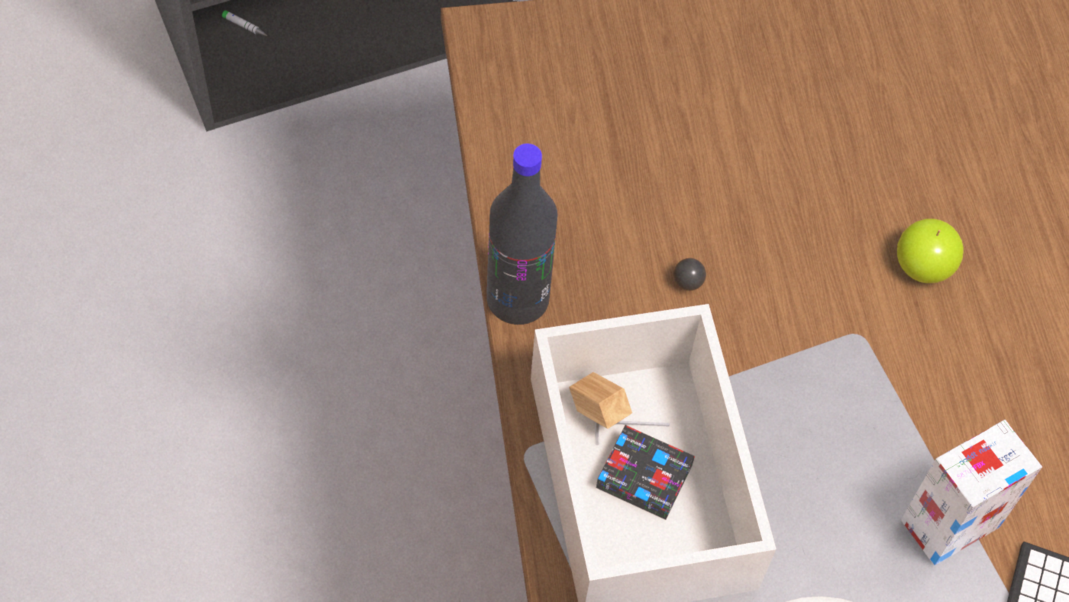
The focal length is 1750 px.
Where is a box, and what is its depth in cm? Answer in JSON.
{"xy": [645, 472], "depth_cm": 197.2}
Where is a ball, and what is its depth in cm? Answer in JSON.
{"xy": [689, 274], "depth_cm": 209.8}
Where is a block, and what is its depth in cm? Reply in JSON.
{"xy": [600, 399], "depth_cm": 197.4}
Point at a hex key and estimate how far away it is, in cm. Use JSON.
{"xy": [628, 423], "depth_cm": 202.9}
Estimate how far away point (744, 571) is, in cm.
188.0
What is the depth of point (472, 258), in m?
2.90
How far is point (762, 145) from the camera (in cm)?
224.2
